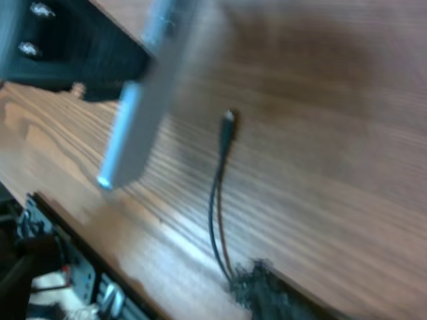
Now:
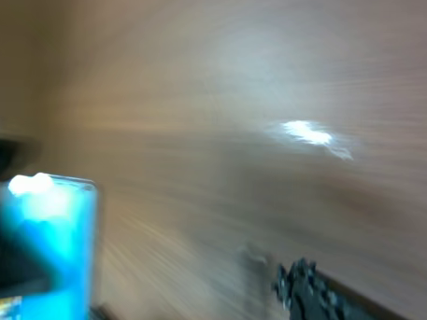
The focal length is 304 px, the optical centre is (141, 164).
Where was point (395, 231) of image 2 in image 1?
[385, 75]
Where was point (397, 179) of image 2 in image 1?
[405, 20]
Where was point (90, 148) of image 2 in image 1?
hidden
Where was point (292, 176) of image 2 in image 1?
[289, 27]
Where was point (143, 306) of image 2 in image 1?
[88, 184]
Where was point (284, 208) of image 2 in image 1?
[272, 63]
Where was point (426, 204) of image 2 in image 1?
[426, 44]
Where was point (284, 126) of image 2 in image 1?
out of view
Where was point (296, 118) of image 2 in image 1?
out of view
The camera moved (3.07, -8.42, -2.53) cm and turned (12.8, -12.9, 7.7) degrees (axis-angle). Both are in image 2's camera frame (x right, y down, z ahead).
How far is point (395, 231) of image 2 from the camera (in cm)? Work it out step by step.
In image 1: (385, 75)
Lens distortion: too large to triangulate
Estimated depth ~ 19.2 cm
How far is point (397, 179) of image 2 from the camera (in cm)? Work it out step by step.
In image 1: (405, 20)
Lens distortion: small
With the camera's turn undone = (405, 20) rotated by (-12.8, 12.9, -7.7) degrees = (494, 30)
Parallax in y = 30 - 179 = -149 px
Pixels from centre = 30 - 164 = -134 px
Depth = (focal length * move down - pixels from centre * move ahead) / parallax = (304 * (-8.42) - (-134) * (-2.53)) / (-149) = (-2559.68 - 339.02) / (-149) = -2898.7 / (-149) = 19.5 cm
